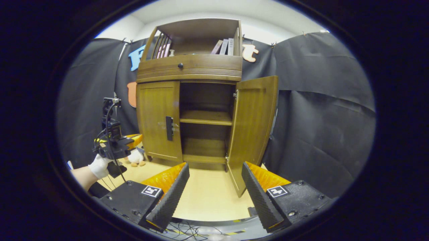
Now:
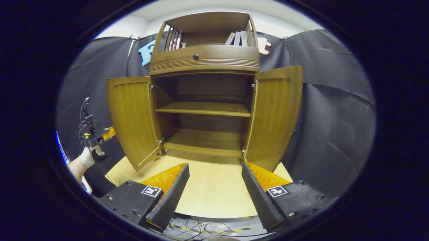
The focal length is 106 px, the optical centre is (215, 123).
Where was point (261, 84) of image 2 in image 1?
[241, 94]
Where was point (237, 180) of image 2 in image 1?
[223, 185]
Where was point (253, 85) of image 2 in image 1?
[234, 94]
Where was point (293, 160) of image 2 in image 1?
[279, 165]
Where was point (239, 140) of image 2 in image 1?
[223, 147]
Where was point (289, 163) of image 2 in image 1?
[275, 168]
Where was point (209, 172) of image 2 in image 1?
[195, 178]
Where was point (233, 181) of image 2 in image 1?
[220, 186]
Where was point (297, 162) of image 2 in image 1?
[282, 167]
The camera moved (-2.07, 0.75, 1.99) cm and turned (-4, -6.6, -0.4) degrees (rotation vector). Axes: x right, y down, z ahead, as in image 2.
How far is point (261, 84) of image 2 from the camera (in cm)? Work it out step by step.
Same point in image 1: (241, 94)
Lens distortion: too large to triangulate
Depth ≈ 30.5 cm
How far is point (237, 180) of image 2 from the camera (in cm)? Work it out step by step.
Same point in image 1: (223, 185)
Lens distortion: too large to triangulate
Depth ≈ 41.6 cm
